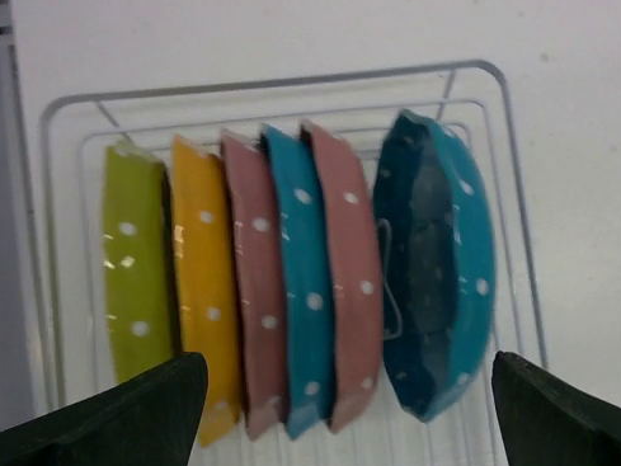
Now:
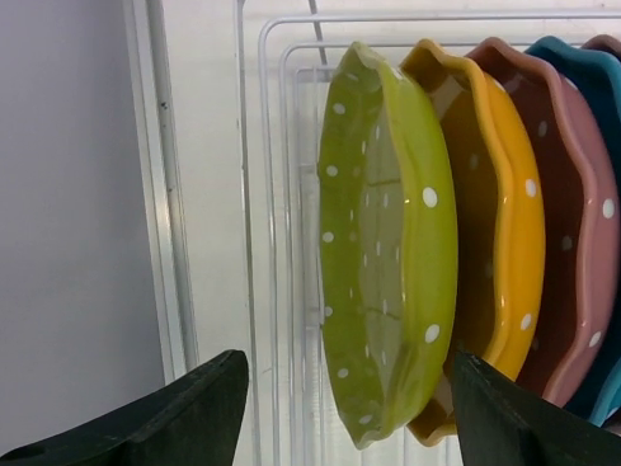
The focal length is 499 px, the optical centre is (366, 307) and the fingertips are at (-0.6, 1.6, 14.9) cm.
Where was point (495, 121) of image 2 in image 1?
[180, 174]
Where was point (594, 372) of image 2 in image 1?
[284, 353]
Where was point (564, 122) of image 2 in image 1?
[228, 171]
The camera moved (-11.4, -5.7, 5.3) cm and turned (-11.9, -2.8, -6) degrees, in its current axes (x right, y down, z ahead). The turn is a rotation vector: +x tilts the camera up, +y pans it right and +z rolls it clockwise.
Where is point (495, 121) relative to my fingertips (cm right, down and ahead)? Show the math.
Match in image 1: (180, 174)
Lens distortion: small
Without the rotation = (180, 174) rotated by (11.9, 2.8, 6) degrees = (214, 39)
Parallax in x = 214 - 495 = -281 px
Pixels from centre = 214 - 366 = -152 px
Depth = (focal length * move right - pixels from centre * move ahead) / parallax = (499 * (-11.4) - (-152) * 5.3) / (-281) = (-5688.6 - (-805.6)) / (-281) = -4883 / (-281) = 17.4 cm
Right of the camera = (x - centre x) * depth / focal length = (495 - 366) * 17.4 / 499 = 4.5 cm
Down from the camera = (y - centre y) * depth / focal length = (121 - 307) * 17.4 / 499 = -6.5 cm
From the fingertips = (right, down, depth) - fingertips = (4.5, -6.5, 17.4) - (-0.6, 1.6, 14.9) = (5.1, -8.1, 2.5) cm
Would the fingertips close on that exact spot? no
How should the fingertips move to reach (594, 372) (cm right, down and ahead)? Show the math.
Match in image 1: (284, 353)
Lens distortion: small
Without the rotation = (284, 353) rotated by (11.9, 2.8, 6) degrees = (310, 242)
Parallax in x = 310 - 594 = -284 px
Pixels from centre = 310 - 366 = -56 px
Depth = (focal length * move right - pixels from centre * move ahead) / parallax = (499 * (-11.4) - (-56) * 5.3) / (-284) = (-5688.6 - (-296.8)) / (-284) = -5391.8 / (-284) = 19.0 cm
Right of the camera = (x - centre x) * depth / focal length = (594 - 366) * 19.0 / 499 = 8.7 cm
Down from the camera = (y - centre y) * depth / focal length = (372 - 307) * 19.0 / 499 = 2.5 cm
From the fingertips = (right, down, depth) - fingertips = (8.7, 2.5, 19.0) - (-0.6, 1.6, 14.9) = (9.3, 0.9, 4.1) cm
Would the fingertips close on that exact spot? no
